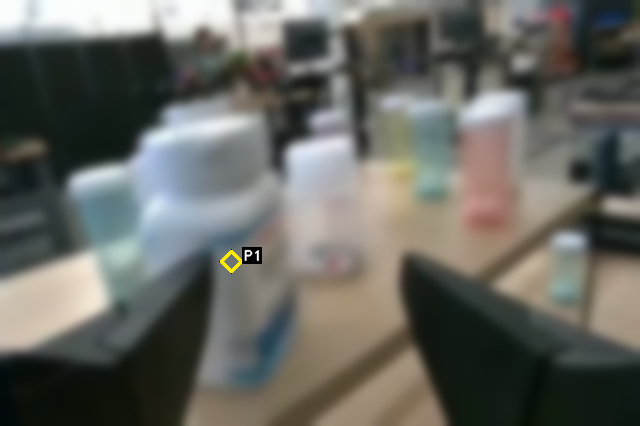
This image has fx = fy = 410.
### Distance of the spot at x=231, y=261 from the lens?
117 mm

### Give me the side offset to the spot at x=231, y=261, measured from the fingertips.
23 mm to the left

